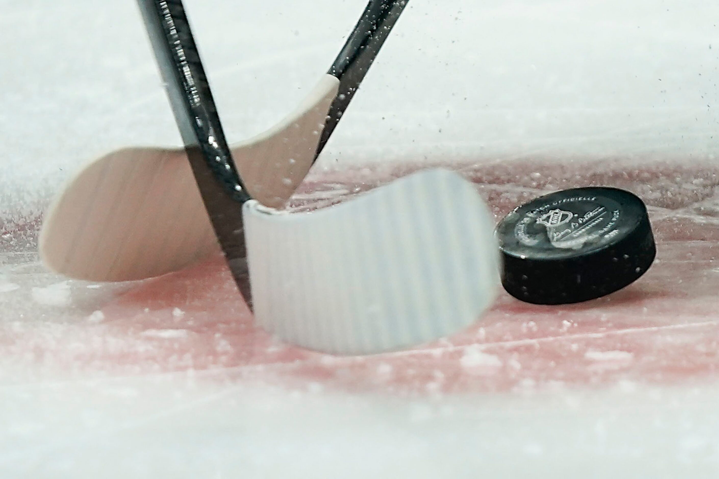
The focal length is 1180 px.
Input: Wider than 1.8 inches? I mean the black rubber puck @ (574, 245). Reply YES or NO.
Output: YES
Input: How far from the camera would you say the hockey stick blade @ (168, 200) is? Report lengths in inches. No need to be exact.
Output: 26 inches
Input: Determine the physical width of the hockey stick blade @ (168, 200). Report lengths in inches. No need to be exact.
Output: 3 inches
